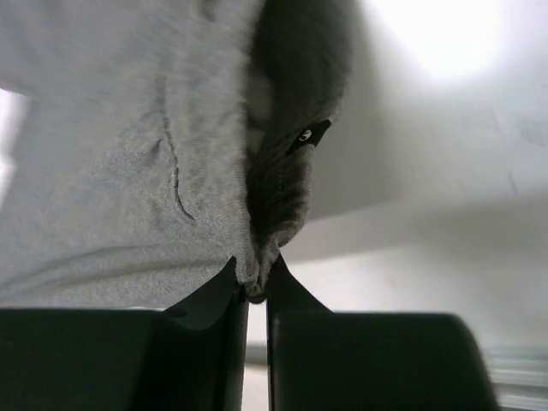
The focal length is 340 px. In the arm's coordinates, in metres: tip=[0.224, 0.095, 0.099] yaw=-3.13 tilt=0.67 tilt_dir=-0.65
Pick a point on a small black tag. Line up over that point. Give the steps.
Small black tag: pixel (311, 136)
Spot straight below the gripper: (283, 227)
Gap right in the image ~ -0.012 m, after correcting for the viewing angle (in raw pixels, the point is right of the landing spot)
Gap up in the image ~ 0.032 m
Image right, in the arm's axes = (cos(yaw), sin(yaw)) = (cos(-3.13), sin(-3.13)) = (-1.000, -0.012)
Image up, in the arm's axes = (-sin(yaw), cos(yaw)) = (0.012, -1.000)
Move = gap right * image right + gap up * image up = -0.012 * (-1.000, -0.012) + 0.032 * (0.012, -1.000) = (0.012, -0.032) m
New position = tip + move = (0.224, 0.095) + (0.012, -0.032) = (0.236, 0.063) m
Length of the move = sqrt(0.012**2 + (-0.032)**2) = 0.034 m
Lined up to begin with (within 0.02 m)? 0.034 >= 0.02, so no
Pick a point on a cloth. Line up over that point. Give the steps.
Cloth: pixel (139, 188)
Spot straight below the gripper: (283, 227)
Gap right in the image ~ -0.139 m
Gap up in the image ~ -0.021 m, after correcting for the viewing angle (in raw pixels, the point is above the landing spot)
Image right, in the arm's axes = (cos(yaw), sin(yaw)) = (cos(-3.13), sin(-3.13)) = (-1.000, -0.012)
Image up, in the arm's axes = (-sin(yaw), cos(yaw)) = (0.012, -1.000)
Move = gap right * image right + gap up * image up = -0.139 * (-1.000, -0.012) + (-0.021) * (0.012, -1.000) = (0.139, 0.023) m
New position = tip + move = (0.224, 0.095) + (0.139, 0.023) = (0.363, 0.118) m
Length of the move = sqrt(0.139**2 + 0.023**2) = 0.141 m
Lined up to begin with (within 0.02 m)? 0.141 >= 0.02, so no
